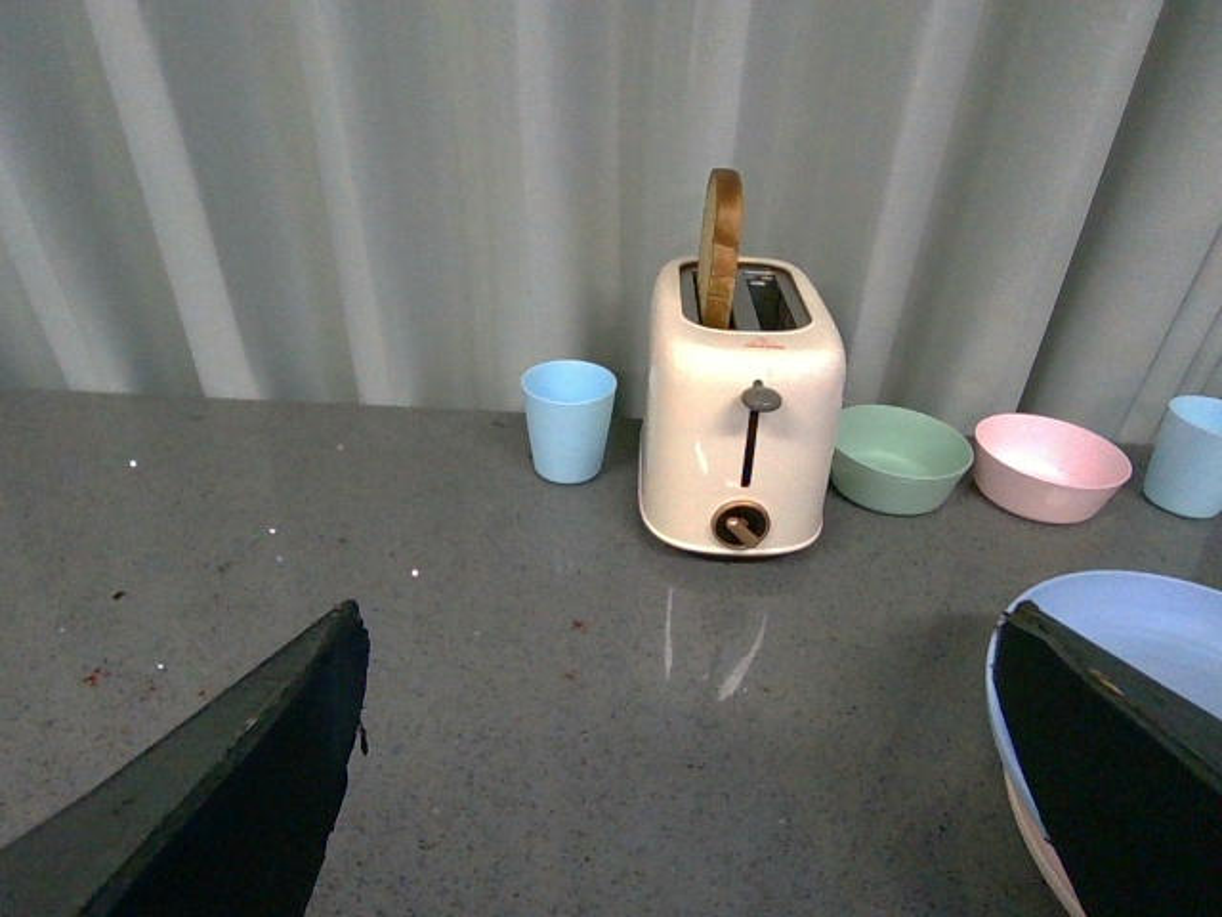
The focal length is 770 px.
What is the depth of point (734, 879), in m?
0.36
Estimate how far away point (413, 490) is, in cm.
63.6
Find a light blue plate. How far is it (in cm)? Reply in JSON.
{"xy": [1156, 621], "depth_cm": 40.9}
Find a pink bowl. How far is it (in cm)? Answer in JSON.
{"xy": [1072, 469], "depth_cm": 67.3}
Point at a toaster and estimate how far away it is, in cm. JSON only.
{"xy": [745, 396], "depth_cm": 46.6}
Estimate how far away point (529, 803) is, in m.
0.39
